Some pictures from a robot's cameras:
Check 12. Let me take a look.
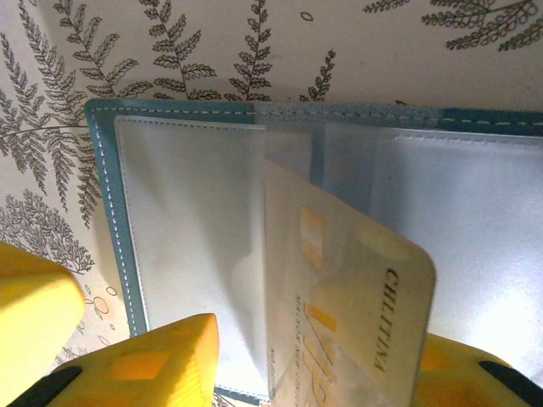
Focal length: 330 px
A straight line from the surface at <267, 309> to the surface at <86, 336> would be 12 cm long.
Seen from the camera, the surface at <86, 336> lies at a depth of 17 cm.
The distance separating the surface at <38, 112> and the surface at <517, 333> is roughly 17 cm.
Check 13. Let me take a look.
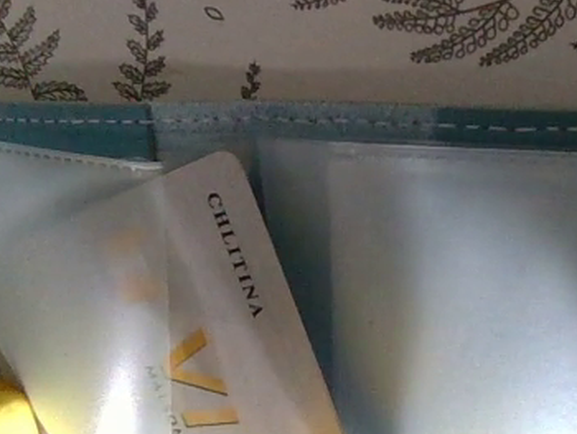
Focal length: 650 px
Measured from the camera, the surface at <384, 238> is 9 cm away.
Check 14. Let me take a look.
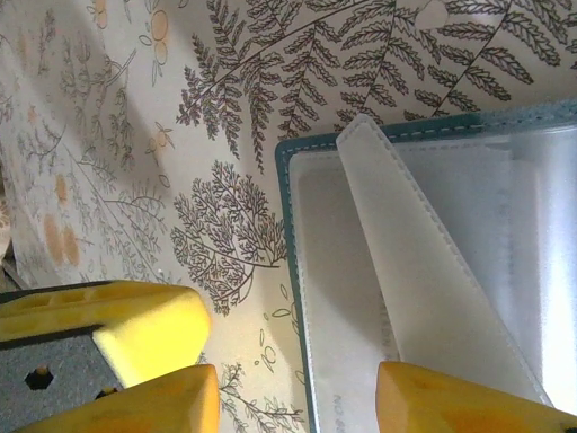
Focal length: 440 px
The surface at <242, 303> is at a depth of 16 cm.
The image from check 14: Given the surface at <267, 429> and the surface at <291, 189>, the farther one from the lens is the surface at <267, 429>.
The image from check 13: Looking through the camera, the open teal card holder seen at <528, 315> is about 9 cm away.
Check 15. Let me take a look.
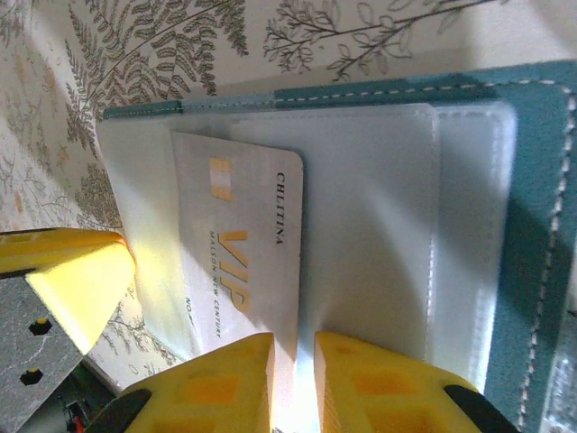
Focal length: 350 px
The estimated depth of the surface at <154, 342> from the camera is 18 cm.
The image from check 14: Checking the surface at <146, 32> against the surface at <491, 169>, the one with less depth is the surface at <491, 169>.
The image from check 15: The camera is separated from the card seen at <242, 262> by 10 cm.
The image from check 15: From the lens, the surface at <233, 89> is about 10 cm away.
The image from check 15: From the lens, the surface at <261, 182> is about 9 cm away.
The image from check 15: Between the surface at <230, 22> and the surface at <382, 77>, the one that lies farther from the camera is the surface at <230, 22>.
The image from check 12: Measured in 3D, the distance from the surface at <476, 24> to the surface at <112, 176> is 11 cm.
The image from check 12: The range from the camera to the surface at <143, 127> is 10 cm.
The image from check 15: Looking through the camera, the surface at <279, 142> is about 9 cm away.
